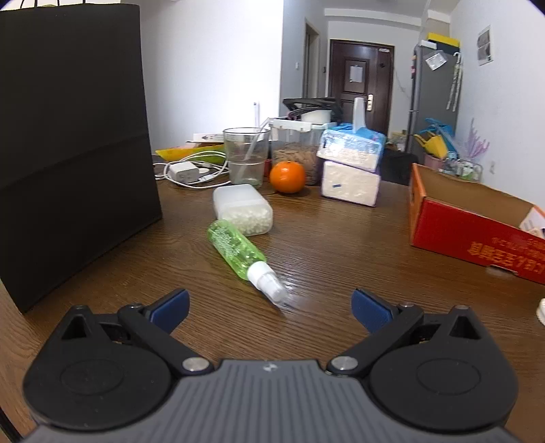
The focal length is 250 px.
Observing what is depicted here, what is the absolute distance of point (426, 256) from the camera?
0.289m

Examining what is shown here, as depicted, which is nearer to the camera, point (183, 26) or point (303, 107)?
point (303, 107)

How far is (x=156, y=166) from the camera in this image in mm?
575

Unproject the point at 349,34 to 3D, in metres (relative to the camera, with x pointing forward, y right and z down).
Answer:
(3.386, 1.371, -3.405)

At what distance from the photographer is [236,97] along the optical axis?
2.592 m

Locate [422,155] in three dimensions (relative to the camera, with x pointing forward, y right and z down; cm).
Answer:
(241.9, 169.4, -80.5)

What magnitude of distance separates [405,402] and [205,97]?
10.648 feet

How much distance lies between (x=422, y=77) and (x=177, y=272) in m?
3.073

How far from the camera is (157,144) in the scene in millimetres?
3384

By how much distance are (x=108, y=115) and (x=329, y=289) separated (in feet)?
1.027

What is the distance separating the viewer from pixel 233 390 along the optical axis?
5.0 cm

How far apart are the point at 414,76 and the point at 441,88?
1.124 feet

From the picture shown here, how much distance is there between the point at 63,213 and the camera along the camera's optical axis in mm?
207

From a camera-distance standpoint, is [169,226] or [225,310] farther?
[169,226]

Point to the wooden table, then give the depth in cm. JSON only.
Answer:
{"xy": [334, 239], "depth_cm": 32.1}

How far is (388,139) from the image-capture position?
397.0 cm

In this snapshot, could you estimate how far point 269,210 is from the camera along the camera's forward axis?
320mm

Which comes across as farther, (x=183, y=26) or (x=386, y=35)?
(x=386, y=35)
